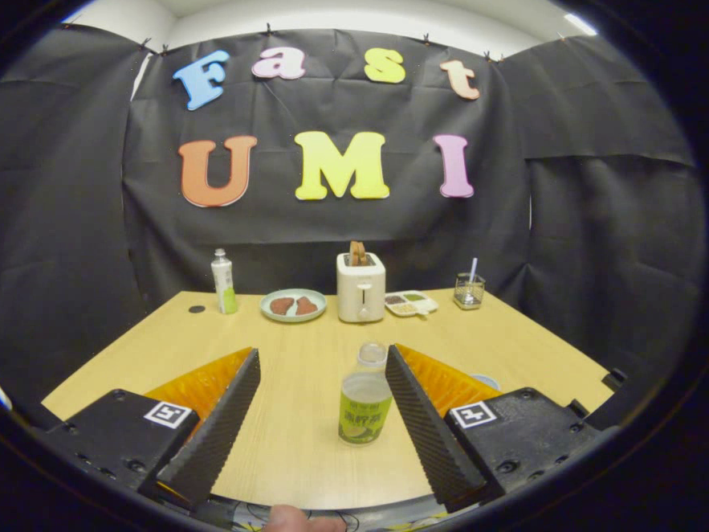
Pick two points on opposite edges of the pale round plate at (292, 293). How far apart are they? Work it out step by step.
Real size ≈ 19.5 cm
Opposite edges: (260, 305), (325, 305)
Size in pixels = 325 - 260 = 65 px
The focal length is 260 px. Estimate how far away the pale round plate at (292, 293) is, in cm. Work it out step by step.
Distance = focal length · real size / size in pixels = 260 · 19.5 / 65 = 78.0 cm
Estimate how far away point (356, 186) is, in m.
0.889
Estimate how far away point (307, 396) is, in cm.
35.6
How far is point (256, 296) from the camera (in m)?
0.868
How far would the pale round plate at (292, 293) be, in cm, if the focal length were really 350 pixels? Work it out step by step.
Distance = focal length · real size / size in pixels = 350 · 19.5 / 65 = 105.0 cm
